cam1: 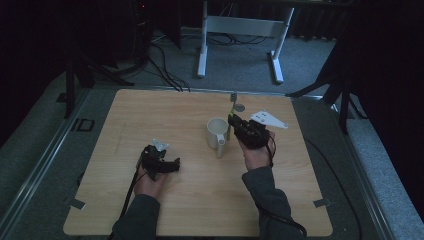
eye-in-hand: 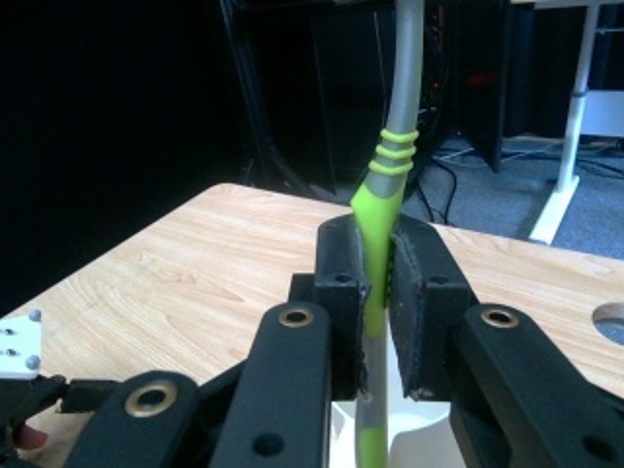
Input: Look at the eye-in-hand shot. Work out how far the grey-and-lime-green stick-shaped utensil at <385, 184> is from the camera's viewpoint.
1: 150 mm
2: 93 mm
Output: 2
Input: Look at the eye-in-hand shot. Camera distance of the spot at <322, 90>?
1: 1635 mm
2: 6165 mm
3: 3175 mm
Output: 1
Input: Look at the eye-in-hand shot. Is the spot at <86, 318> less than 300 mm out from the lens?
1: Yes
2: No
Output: 2
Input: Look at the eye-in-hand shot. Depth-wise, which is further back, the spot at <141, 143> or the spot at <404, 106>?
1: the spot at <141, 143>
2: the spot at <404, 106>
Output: 1
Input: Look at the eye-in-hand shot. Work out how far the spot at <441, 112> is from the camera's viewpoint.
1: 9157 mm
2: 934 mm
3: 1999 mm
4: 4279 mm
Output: 3
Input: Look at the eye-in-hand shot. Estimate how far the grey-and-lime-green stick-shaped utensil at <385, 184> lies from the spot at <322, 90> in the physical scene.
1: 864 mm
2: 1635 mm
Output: 2
